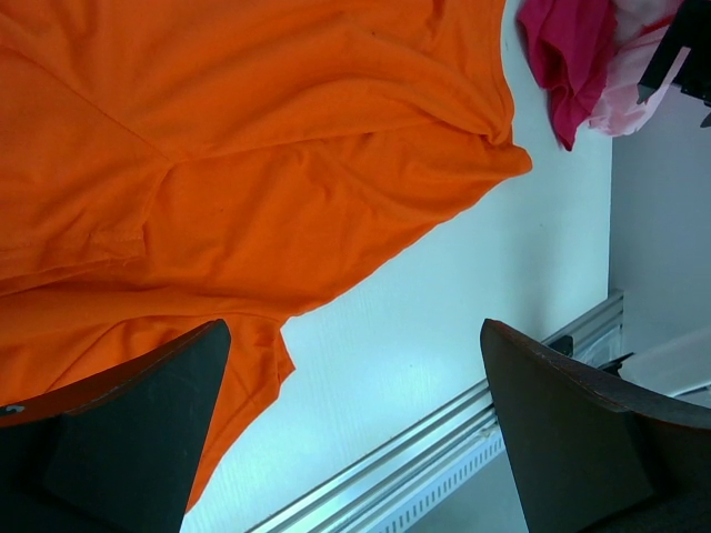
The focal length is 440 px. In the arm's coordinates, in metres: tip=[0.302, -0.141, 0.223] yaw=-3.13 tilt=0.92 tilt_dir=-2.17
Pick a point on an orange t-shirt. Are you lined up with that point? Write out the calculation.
Orange t-shirt: pixel (213, 158)
Spot straight below the gripper: (184, 257)
Error right in the picture ≈ 0.027 m
Error up in the picture ≈ 0.072 m
Picture right, in the arm's axes = (cos(yaw), sin(yaw)) = (cos(-3.13), sin(-3.13)) = (-1.000, -0.012)
Picture up, in the arm's axes = (-sin(yaw), cos(yaw)) = (0.012, -1.000)
Move = error right × picture right + error up × picture up = 0.027 × (-1.000, -0.012) + 0.072 × (0.012, -1.000) = (-0.026, -0.072) m
Goal = tip + move = (0.302, -0.141) + (-0.026, -0.072) = (0.276, -0.213) m
Length of the move = √((-0.026)² + (-0.072)²) = 0.077 m
Lined up (within 0.02 m)? 0.077 ≥ 0.02, so no
